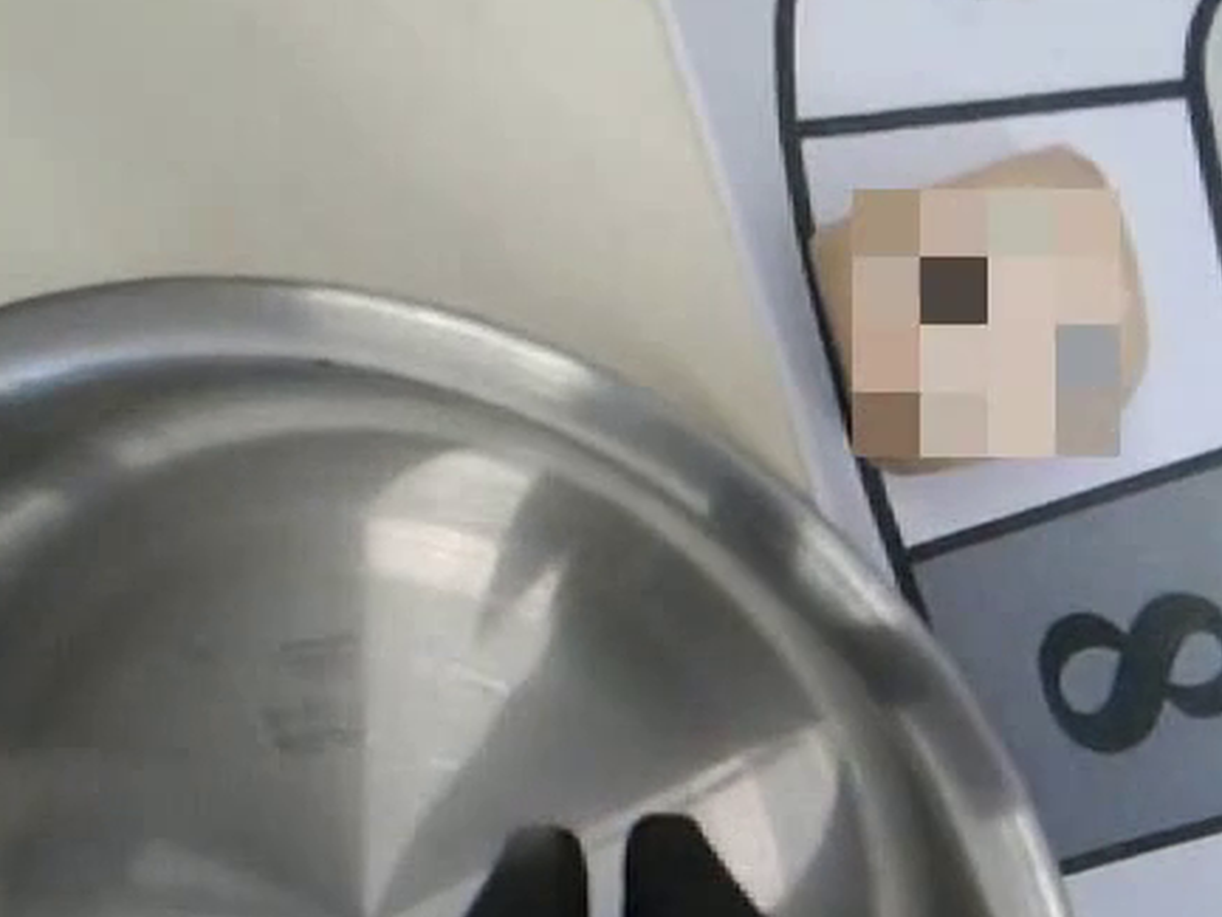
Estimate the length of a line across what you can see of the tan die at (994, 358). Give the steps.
Actual span ≈ 3.0 cm
Endpoints: (958, 179), (1015, 456)
Apparent span = √((1015 - 958)² + (456 - 179)²) = 283 px
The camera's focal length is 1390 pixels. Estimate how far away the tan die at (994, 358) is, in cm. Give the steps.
Depth = focal length × actual span / apparent span = 1390 × 3.0 / 283 = 14.7 cm
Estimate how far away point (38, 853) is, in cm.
20.2
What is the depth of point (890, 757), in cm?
17.0
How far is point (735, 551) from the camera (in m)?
0.14
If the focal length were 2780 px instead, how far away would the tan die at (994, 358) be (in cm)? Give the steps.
Depth = focal length × actual span / apparent span = 2780 × 3.0 / 283 = 29.5 cm
